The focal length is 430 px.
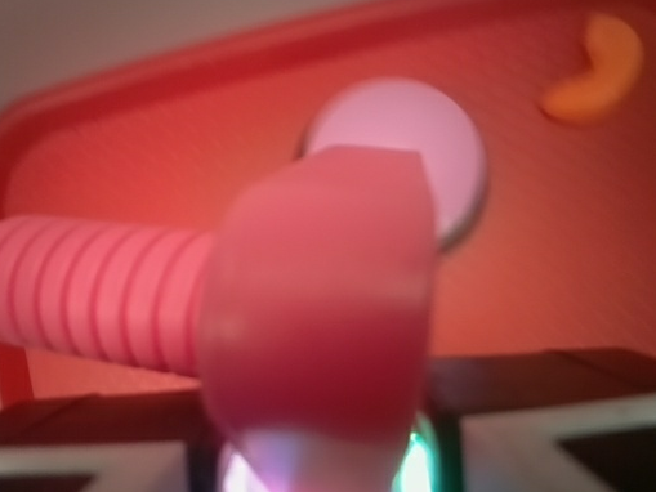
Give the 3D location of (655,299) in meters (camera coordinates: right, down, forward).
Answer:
(0.163, 0.026, 0.202)

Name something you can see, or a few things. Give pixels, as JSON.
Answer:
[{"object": "hot-pink bolt", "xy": [307, 352]}]

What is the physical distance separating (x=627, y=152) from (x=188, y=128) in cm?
23.0

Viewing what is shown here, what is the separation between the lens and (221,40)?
8.77 inches

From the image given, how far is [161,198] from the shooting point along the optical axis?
0.226m

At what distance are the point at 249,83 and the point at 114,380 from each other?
0.174 metres

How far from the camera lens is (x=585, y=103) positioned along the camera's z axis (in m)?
0.207

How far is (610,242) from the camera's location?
20.8 centimetres

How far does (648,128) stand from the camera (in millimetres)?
212

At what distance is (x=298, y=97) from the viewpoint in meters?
0.226

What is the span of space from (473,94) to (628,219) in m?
0.101

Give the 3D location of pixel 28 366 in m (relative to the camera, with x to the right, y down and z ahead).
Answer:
(-0.167, 0.067, 0.223)

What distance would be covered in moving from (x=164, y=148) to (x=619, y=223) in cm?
23.9

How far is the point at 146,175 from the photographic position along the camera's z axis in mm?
228

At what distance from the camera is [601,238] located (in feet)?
0.683
